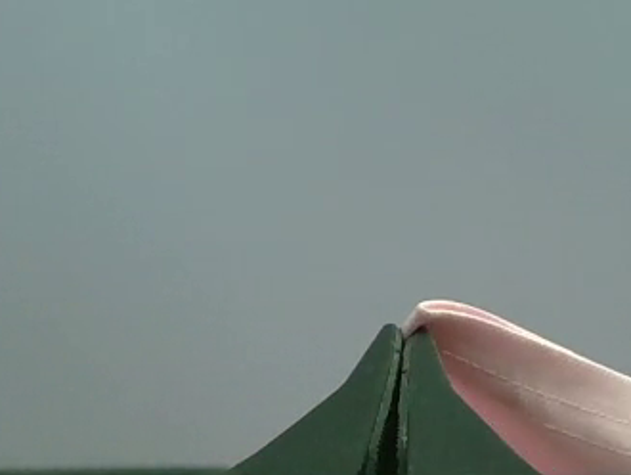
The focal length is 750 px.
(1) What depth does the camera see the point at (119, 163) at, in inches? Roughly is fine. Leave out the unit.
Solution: 24
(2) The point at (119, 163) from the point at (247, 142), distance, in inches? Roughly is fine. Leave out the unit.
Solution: 4
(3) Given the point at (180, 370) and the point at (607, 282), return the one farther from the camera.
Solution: point at (180, 370)
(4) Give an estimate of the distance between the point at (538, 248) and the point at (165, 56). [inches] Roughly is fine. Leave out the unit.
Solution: 12
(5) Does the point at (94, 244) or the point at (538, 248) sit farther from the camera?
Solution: point at (94, 244)
